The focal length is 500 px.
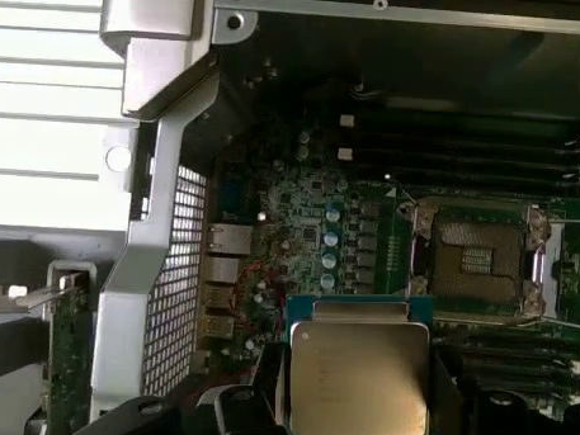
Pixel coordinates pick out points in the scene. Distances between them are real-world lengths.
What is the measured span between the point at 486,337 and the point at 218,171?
7.68 inches

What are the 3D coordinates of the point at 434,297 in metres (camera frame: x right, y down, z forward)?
(0.090, 0.050, 0.307)

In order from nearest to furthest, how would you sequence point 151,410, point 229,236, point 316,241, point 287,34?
point 151,410, point 287,34, point 229,236, point 316,241

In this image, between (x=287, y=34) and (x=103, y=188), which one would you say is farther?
(x=103, y=188)

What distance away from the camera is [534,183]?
1.002ft

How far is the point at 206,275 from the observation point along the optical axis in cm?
29.5

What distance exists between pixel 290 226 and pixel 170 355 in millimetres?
119

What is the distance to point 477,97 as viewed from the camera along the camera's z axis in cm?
28.5

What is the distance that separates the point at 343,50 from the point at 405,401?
0.484 ft

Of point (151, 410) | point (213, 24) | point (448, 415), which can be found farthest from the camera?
point (213, 24)

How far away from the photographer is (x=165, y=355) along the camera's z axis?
8.84 inches

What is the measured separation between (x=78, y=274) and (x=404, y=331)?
227mm

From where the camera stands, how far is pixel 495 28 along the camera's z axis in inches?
6.59

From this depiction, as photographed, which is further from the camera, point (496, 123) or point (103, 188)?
point (103, 188)

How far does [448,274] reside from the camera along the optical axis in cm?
30.6

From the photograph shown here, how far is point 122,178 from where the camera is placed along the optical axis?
0.350 meters

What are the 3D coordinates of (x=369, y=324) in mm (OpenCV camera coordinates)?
(22, 30, 137)

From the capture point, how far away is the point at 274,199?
0.323 meters

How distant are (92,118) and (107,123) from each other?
12 mm

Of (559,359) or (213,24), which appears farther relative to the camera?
(559,359)

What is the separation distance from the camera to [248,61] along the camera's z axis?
0.226 meters

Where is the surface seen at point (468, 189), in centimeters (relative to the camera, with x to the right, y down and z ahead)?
(11.3, -1.8, 31.0)
